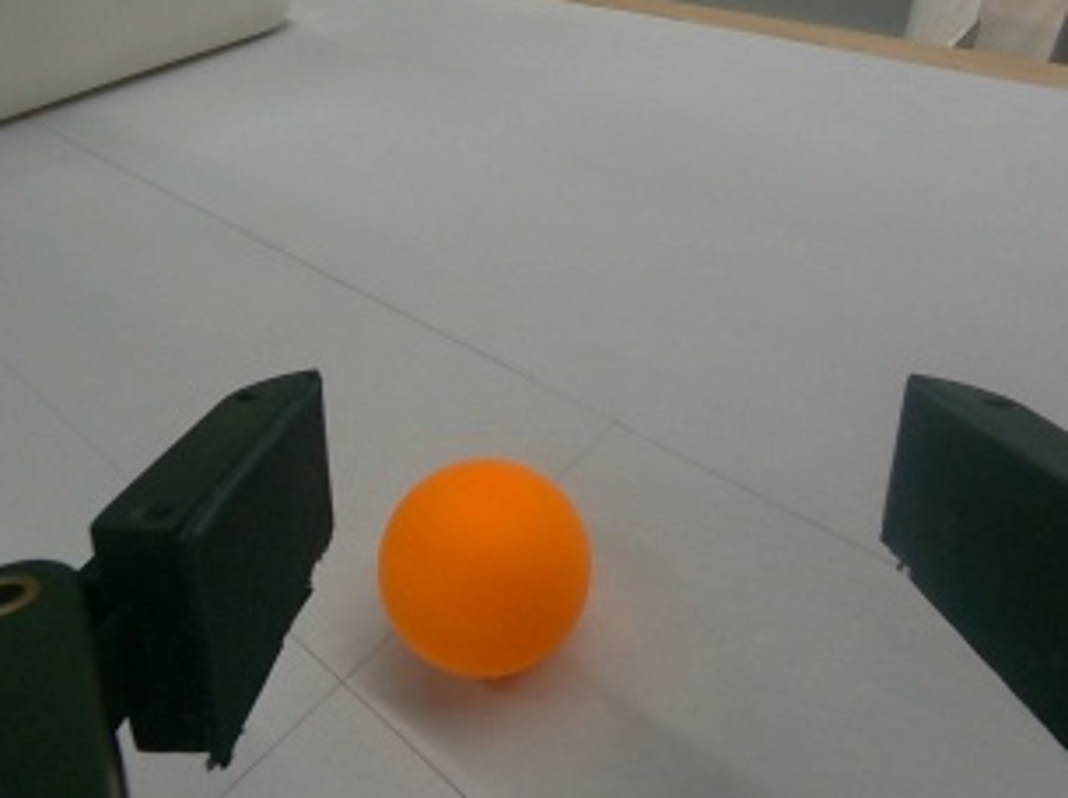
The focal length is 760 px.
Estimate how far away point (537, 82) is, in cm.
38.9
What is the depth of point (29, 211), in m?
0.310
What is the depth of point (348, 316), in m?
0.244
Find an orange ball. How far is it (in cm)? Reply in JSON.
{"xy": [484, 547], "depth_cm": 13.1}
